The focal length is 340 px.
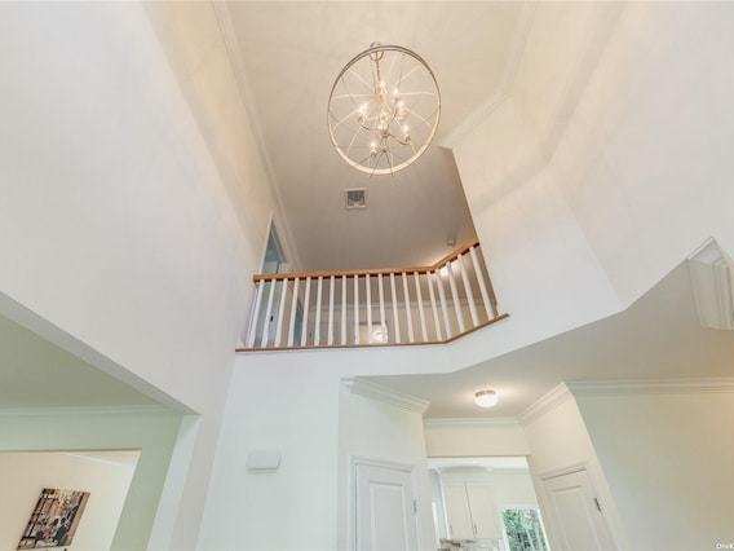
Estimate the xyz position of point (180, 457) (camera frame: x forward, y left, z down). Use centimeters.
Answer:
(230, 132, 128)

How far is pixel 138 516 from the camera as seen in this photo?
2489 mm

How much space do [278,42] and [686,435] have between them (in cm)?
502

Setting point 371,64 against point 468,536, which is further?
point 468,536

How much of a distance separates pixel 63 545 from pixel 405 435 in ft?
19.2

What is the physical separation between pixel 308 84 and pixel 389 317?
4.29m

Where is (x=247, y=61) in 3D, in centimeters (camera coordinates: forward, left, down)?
(330, 120, -214)

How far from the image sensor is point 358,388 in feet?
9.76

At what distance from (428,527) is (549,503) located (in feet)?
4.66

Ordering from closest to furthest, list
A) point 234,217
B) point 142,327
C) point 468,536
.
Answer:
point 142,327 < point 234,217 < point 468,536

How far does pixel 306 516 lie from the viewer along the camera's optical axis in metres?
2.39

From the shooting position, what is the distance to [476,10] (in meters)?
3.10

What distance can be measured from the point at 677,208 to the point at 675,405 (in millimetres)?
2252

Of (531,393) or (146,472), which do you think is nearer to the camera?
(146,472)

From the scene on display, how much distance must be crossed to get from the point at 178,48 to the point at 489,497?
31.6ft

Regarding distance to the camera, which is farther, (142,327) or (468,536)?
(468,536)

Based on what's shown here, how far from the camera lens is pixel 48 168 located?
4.12 feet

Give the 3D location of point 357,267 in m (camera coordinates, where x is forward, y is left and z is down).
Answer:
(6.18, 0.20, -0.15)

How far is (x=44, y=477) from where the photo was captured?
455 centimetres

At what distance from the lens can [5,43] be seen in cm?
112

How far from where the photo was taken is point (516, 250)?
2.91m

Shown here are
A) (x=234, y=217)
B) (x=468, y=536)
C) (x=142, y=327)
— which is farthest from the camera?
(x=468, y=536)

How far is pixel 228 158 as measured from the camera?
3161mm
